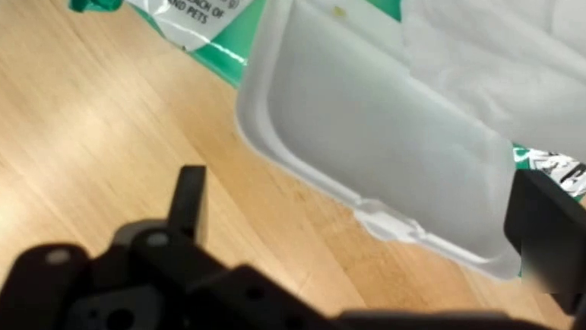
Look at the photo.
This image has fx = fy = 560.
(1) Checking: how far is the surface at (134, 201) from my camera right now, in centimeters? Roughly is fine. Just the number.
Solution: 28
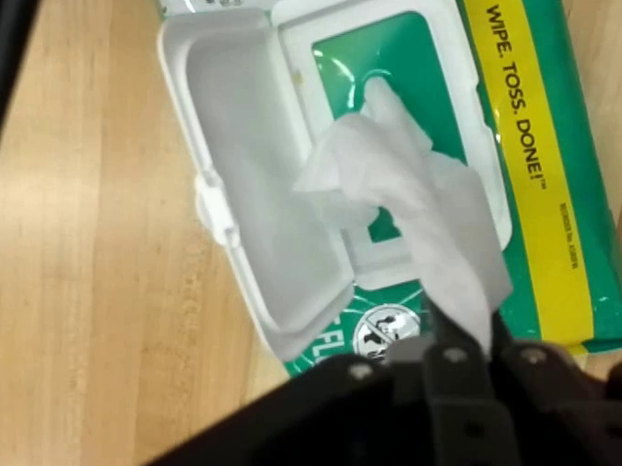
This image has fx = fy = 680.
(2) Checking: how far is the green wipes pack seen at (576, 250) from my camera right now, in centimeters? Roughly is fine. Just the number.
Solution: 26
